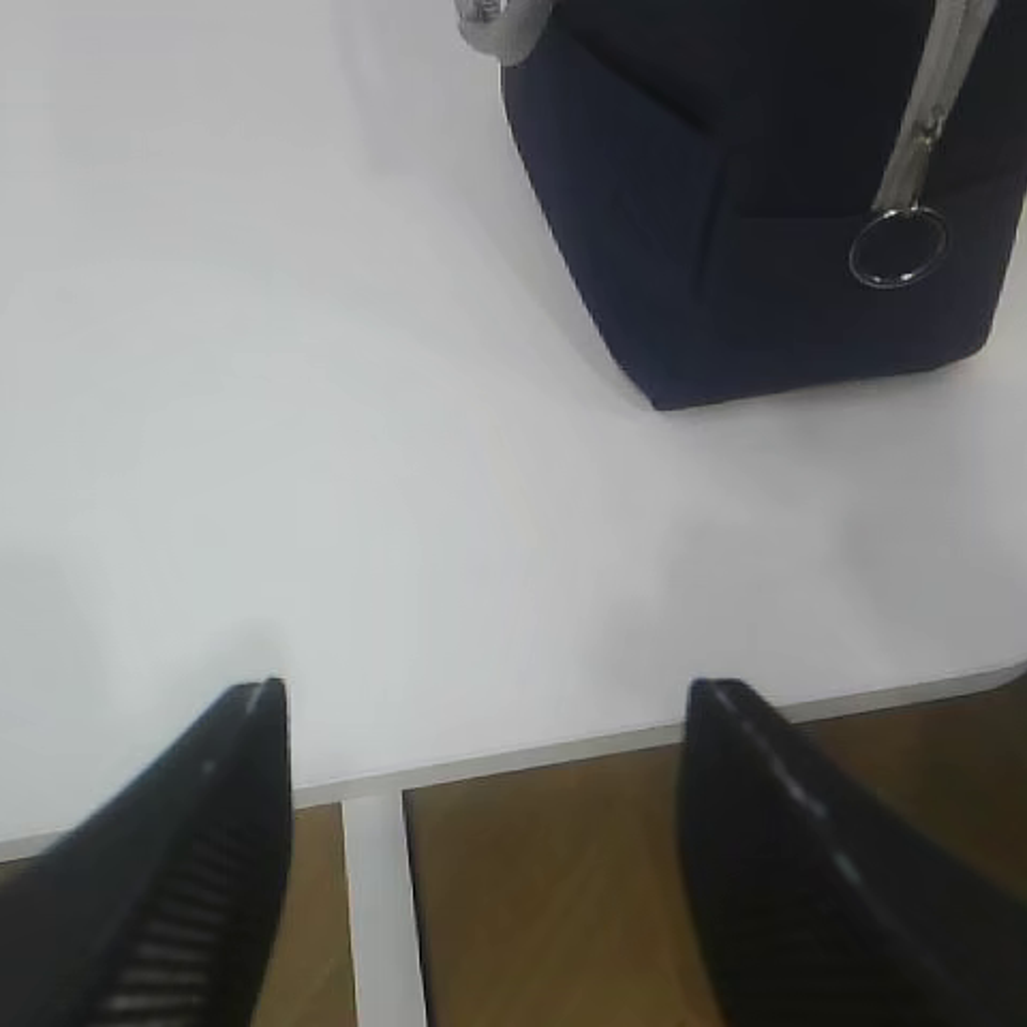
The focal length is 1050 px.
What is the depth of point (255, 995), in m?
0.107
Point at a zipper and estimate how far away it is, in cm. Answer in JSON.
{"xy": [916, 268], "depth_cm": 41.1}
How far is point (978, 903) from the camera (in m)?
0.075
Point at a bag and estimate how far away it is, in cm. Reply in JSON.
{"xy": [782, 182], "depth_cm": 36.8}
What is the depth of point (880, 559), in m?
0.424
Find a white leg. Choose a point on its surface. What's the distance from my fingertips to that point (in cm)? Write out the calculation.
Where the fingertips would meet: at (486, 755), depth ≈ 12.0 cm
White leg: at (388, 974), depth ≈ 50.2 cm
Forward = object depth − fingertip depth = 50.2 − 12.0 = 38.2 cm
Right of the fingertips ≈ -3.9 cm
Down from the fingertips ≈ 20.3 cm
Distance = √(forward² + right² + down²) = √(38.2² + (-3.9)² + 20.3²) = 43.4 cm
